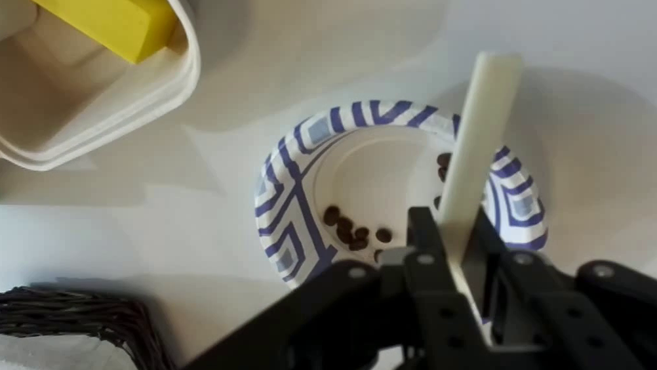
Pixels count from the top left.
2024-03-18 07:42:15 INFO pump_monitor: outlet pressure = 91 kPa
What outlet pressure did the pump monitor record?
91 kPa
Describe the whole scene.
A black gripper reaches in from the bottom of the view, holding a long white object above a round bowl with a blue-and-white geometric pattern. Small dark brown bean-like pieces lie in the bowl. On the white surface around it are a pale container with a yellow object at the upper left and part of a dark woven basket at the lower left.
Which would the camera see as farther away: the spot at (63, 260) or the yellow block near (98, 10)? Reply in plain English.
The spot at (63, 260) sits farther back.
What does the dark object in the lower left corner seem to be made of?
Woven wicker
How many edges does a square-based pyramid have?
A square-based pyramid has eight edges.
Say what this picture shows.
A black gripper holds a pale stick-like object over a patterned bowl with small dark brown pieces in it, on a white surface.
